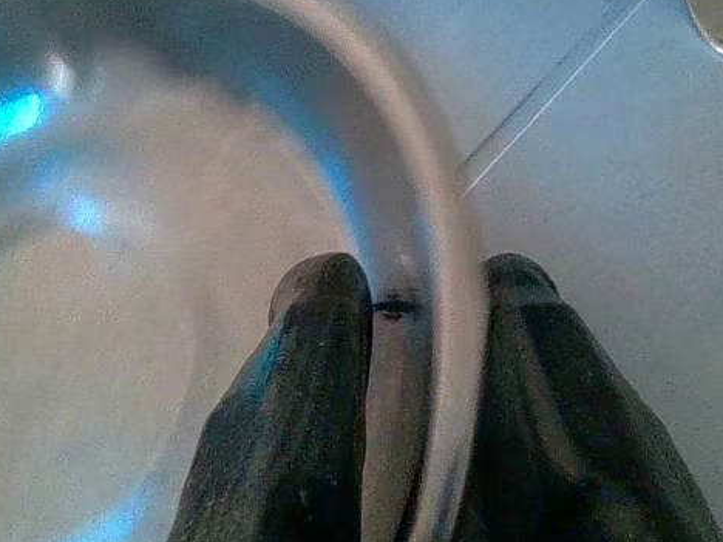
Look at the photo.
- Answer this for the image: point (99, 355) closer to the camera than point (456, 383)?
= No
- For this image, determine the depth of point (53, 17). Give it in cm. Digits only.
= 13.2
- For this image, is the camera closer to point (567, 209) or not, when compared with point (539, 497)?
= No
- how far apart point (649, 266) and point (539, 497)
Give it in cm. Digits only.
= 5.7
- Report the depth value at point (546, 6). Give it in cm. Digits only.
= 14.3
